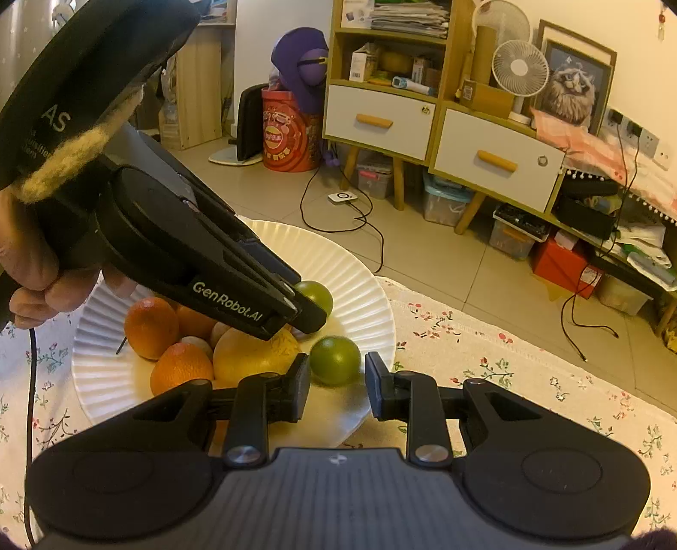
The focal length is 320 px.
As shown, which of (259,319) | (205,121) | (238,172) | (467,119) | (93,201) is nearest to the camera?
(93,201)

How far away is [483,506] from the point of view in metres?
0.04

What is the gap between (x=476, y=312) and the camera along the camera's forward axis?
28.78 inches

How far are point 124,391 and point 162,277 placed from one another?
11.3cm

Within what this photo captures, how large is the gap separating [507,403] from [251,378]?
7.4 centimetres

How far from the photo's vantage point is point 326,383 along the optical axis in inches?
5.72

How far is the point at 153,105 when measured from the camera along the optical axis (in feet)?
4.76

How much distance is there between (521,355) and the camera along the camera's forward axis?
223 millimetres

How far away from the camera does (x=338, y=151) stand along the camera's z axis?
43.55 inches

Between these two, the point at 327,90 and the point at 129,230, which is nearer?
the point at 129,230

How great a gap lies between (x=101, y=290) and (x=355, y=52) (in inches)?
39.09

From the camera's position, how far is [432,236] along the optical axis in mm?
963

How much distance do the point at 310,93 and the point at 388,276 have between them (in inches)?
29.27

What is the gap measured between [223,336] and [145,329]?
0.163 feet

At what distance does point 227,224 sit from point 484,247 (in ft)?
3.10

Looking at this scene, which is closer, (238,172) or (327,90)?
(327,90)

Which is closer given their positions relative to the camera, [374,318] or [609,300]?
[374,318]

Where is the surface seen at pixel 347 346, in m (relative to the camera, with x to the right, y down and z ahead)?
(0.004, 0.032, 0.139)

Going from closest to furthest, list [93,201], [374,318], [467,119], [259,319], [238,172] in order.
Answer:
[93,201]
[259,319]
[374,318]
[467,119]
[238,172]

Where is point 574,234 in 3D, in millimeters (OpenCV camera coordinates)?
(681, -125, 733)

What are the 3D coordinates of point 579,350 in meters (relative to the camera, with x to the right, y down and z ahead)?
(0.626, 0.190, 0.637)

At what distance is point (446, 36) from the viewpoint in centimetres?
65.5

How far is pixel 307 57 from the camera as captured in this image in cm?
93.2
